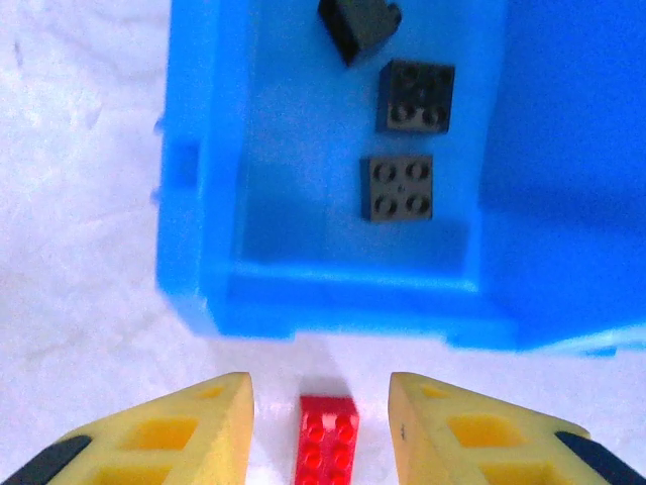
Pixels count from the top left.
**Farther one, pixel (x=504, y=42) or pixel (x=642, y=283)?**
Pixel (x=504, y=42)

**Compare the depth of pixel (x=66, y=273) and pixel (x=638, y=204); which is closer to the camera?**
Pixel (x=638, y=204)

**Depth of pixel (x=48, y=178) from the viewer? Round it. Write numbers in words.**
Nineteen centimetres

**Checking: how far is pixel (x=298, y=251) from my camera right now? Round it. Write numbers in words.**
Twenty-one centimetres

